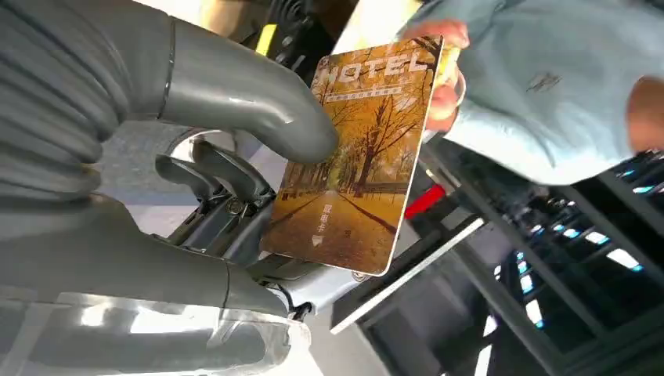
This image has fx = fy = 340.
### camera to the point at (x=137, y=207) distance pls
About 70.6 in

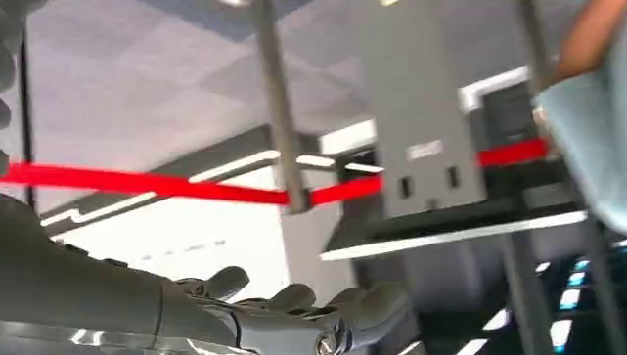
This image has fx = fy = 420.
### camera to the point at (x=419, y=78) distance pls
About 40.7 in

